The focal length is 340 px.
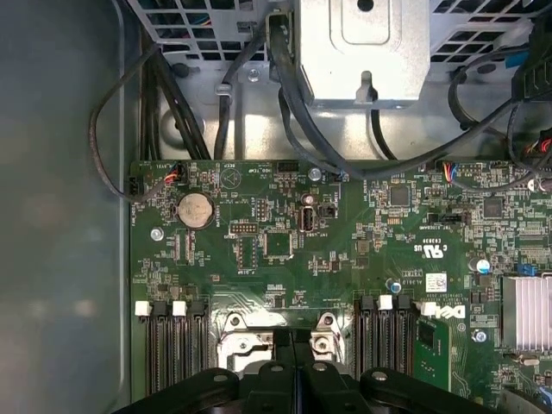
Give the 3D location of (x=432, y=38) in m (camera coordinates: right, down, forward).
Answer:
(0.087, -0.094, 0.185)

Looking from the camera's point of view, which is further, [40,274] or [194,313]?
[194,313]

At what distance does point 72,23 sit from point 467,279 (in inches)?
9.76

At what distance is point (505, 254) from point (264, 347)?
0.516 feet

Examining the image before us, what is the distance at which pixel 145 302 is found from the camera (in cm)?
18.6

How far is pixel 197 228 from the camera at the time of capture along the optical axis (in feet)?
0.660

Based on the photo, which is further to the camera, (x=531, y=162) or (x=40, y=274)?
(x=531, y=162)

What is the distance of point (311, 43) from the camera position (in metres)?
0.124

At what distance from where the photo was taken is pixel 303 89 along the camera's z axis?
0.132m

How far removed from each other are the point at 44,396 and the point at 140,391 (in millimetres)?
81

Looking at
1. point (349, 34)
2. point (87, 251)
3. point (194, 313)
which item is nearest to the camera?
point (349, 34)

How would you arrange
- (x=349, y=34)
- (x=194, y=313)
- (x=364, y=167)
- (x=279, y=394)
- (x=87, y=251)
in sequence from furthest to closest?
(x=364, y=167)
(x=194, y=313)
(x=87, y=251)
(x=349, y=34)
(x=279, y=394)

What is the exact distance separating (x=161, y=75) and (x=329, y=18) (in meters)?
0.122

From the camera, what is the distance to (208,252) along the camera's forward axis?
0.204m

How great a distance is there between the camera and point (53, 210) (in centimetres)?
13.5

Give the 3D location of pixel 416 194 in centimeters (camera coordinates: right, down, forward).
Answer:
(8.6, -1.0, 20.8)

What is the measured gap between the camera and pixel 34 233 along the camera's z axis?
124 mm

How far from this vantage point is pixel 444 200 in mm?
208

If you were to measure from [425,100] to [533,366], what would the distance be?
0.587 feet

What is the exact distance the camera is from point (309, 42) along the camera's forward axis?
12.4 cm

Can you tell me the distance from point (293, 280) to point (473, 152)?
0.144 meters

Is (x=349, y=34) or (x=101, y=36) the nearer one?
(x=349, y=34)

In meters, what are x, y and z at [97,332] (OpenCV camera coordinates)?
(-0.088, 0.061, 0.170)
